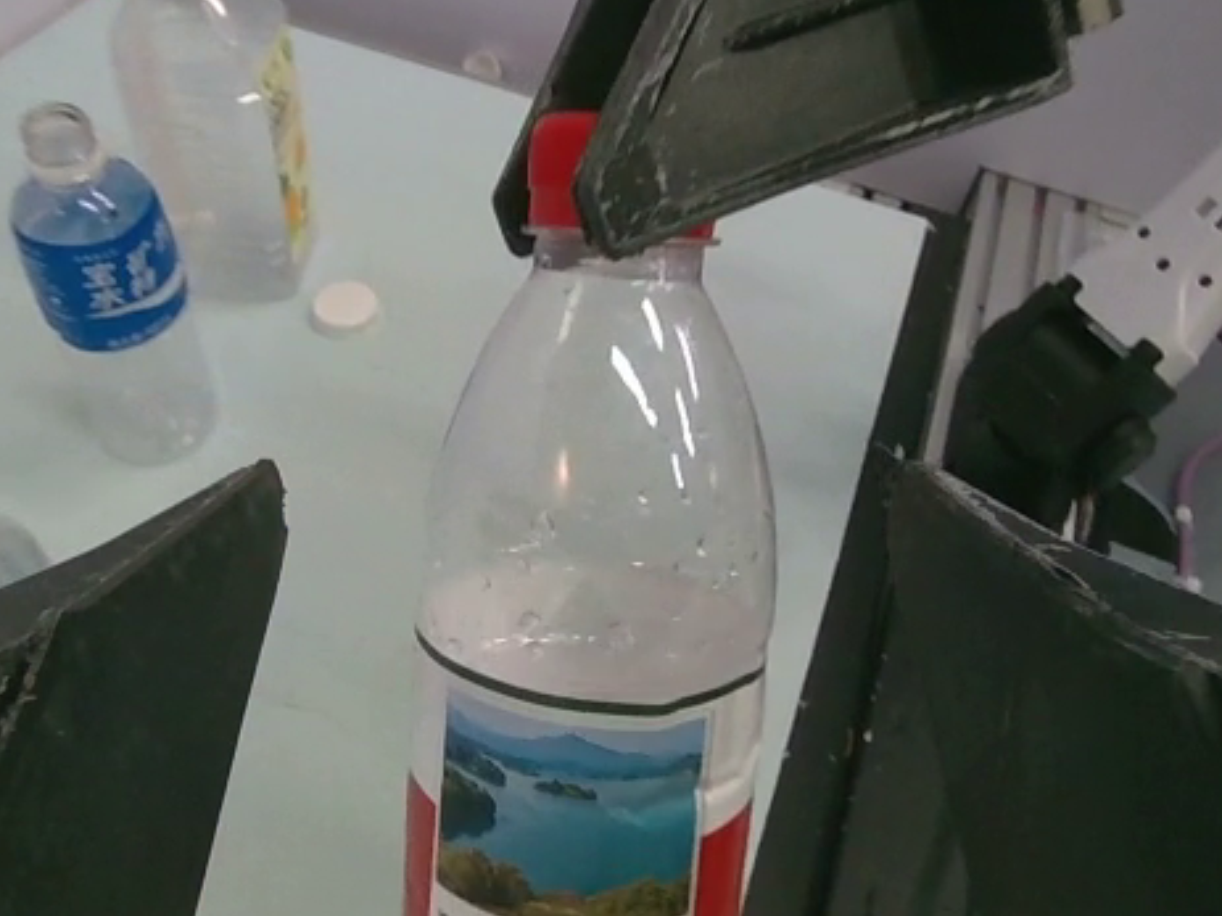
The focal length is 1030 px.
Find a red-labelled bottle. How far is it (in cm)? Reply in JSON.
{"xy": [587, 653], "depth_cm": 15.1}
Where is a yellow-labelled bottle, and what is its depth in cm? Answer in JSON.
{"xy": [217, 85], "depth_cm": 52.5}
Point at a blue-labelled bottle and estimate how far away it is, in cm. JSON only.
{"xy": [93, 267], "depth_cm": 44.9}
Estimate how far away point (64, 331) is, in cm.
48.0
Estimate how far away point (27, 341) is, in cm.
60.7
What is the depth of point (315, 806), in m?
0.448
